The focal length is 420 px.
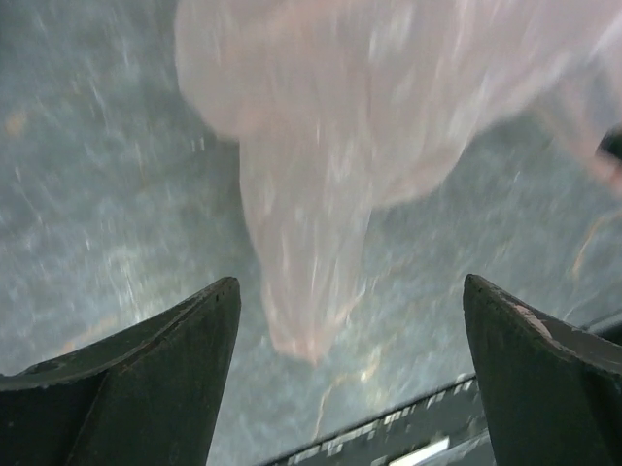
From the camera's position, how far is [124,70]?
35.7 centimetres

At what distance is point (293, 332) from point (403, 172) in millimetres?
187

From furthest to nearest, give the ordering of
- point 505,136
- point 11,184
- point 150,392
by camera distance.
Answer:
point 505,136 → point 11,184 → point 150,392

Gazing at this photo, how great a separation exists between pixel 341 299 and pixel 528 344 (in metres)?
0.315

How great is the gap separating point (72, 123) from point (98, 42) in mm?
69

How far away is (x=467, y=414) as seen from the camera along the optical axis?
43.0 centimetres

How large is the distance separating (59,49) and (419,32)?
31.2 cm

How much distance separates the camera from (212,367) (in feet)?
0.404

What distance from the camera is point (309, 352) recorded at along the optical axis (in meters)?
0.395

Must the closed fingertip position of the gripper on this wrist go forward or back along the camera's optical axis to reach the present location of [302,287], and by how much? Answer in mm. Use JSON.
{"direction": "forward", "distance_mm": 243}

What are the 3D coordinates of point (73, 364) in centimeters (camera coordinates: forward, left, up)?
(8.2, 4.4, -2.4)

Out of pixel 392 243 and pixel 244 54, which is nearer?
pixel 244 54

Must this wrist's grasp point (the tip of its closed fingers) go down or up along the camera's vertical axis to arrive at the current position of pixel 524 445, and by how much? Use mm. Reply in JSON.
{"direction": "down", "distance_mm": 30}

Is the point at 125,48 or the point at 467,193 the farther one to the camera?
the point at 467,193

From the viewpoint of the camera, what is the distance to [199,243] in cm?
37.2

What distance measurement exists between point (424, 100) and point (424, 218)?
11.9 cm

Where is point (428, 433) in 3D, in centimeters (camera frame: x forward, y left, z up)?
(42.1, -12.1, -20.7)

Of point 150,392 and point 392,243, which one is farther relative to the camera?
point 392,243

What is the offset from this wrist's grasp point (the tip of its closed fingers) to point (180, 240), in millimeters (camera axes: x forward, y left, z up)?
(221, 124, 13)

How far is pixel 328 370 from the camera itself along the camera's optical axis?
1.308 ft

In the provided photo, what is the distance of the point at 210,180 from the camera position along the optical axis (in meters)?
0.373

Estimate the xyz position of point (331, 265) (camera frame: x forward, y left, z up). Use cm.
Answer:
(39.7, -2.1, -3.1)

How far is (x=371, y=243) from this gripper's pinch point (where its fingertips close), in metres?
0.261

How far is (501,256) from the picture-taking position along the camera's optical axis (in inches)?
17.17

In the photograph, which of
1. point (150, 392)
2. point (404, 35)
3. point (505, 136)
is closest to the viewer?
point (150, 392)

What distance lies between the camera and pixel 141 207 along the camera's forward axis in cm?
36.2

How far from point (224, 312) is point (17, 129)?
11.99 inches
